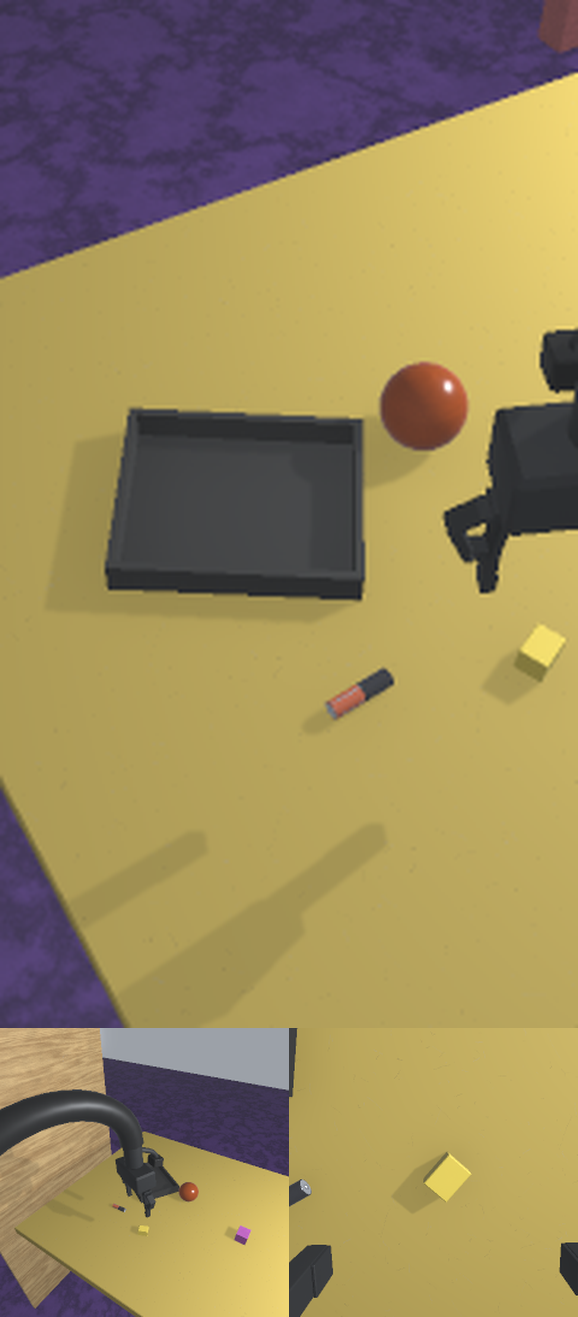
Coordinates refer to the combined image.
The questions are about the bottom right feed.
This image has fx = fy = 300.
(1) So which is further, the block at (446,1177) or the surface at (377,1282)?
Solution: the surface at (377,1282)
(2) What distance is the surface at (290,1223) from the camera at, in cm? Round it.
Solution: 25 centimeters
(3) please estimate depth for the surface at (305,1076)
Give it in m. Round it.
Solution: 0.23 meters
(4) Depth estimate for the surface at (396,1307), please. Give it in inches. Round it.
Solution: 11 inches
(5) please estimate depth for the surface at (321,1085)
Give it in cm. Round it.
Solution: 23 centimeters
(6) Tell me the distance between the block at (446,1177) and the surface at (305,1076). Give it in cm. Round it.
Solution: 13 centimeters
